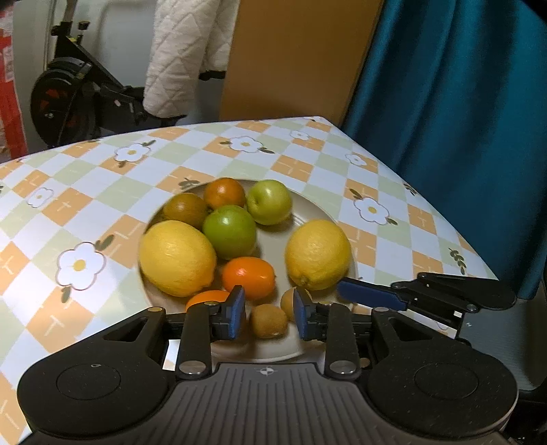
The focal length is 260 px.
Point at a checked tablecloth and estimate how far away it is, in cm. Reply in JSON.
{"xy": [85, 212], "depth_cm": 23.6}
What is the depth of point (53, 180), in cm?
25.8
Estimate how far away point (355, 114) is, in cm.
56.5
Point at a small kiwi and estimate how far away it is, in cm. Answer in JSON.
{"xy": [268, 322], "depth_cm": 17.1}
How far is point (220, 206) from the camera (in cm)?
23.3
